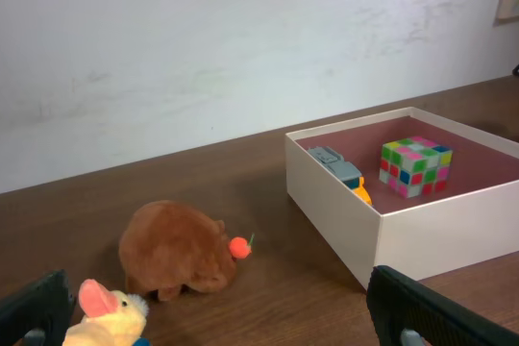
> Could a parallel gripper set to 60 millimeters close around the brown plush at (x=174, y=243)? Write 1 for yes and 0 for no.
0
> how far between the yellow plush at (x=111, y=326) and the cube at (x=415, y=159)
approx. 374 millimeters
> Depth reading at the brown plush at (x=174, y=243)?
approx. 283 millimeters
